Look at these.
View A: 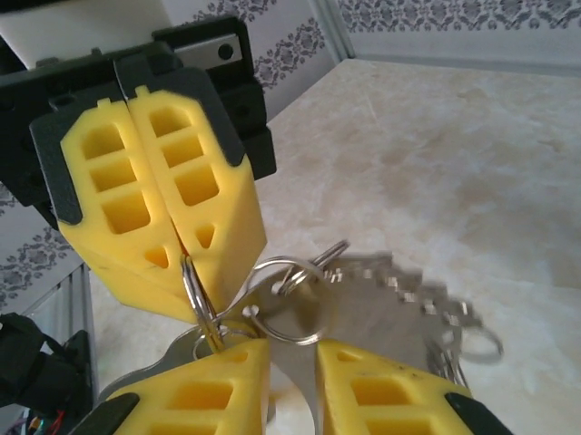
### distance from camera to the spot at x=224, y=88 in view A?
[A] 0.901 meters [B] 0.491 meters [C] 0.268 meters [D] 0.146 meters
D

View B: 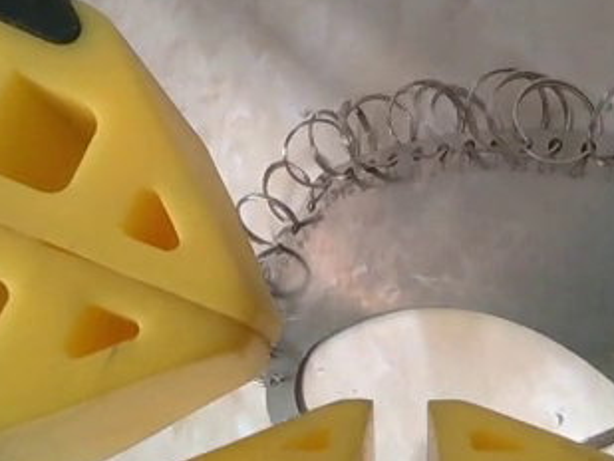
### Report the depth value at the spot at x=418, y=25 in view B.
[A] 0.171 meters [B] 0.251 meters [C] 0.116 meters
B

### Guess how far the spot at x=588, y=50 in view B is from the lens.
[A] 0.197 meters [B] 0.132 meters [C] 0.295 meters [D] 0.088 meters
A

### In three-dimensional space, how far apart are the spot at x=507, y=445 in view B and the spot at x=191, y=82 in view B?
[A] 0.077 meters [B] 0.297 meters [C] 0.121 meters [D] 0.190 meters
B

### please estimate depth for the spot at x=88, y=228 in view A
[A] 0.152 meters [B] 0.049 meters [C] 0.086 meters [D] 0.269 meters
C

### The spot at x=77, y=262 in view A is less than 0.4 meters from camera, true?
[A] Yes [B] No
B

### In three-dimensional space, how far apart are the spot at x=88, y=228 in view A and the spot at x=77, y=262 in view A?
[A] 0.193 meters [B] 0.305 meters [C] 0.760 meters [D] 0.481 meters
C

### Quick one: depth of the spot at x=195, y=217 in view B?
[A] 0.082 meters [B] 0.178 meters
A

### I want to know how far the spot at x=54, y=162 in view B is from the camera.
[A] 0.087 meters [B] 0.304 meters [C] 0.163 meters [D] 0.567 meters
A

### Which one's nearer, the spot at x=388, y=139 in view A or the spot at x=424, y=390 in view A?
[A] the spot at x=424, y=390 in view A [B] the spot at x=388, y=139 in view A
A

